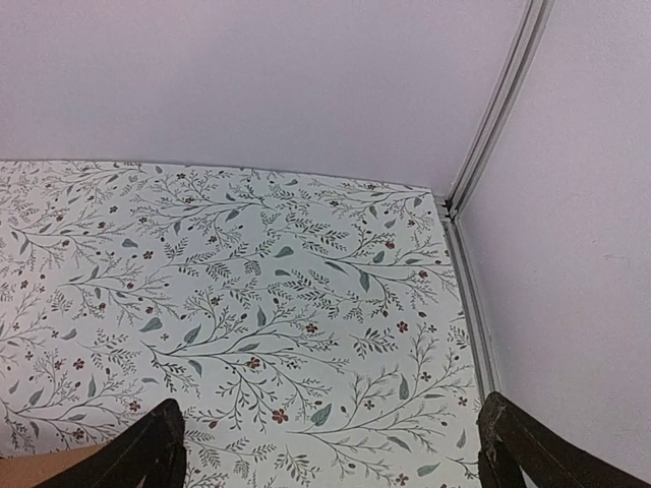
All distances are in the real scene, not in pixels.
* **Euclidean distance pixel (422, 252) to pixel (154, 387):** 0.45 meters
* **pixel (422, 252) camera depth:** 0.57 meters
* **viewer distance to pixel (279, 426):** 0.36 meters
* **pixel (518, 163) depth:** 0.49 meters
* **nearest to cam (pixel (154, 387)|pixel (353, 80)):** pixel (154, 387)
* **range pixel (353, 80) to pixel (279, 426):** 0.51 meters
